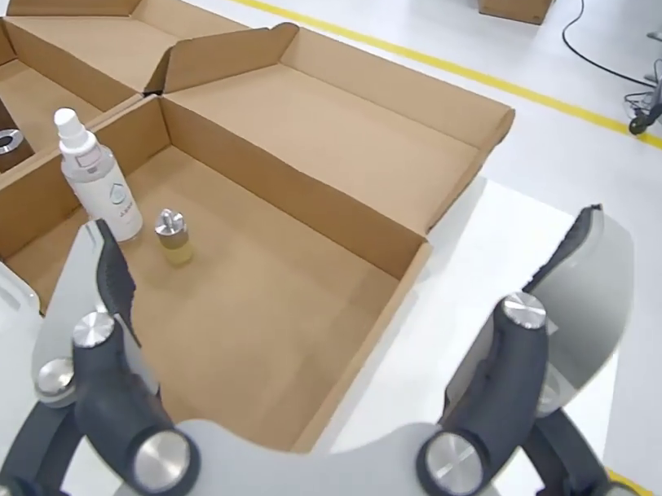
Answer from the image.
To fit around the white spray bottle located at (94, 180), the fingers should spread 4.1 cm.
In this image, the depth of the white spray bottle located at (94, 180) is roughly 30.7 cm.
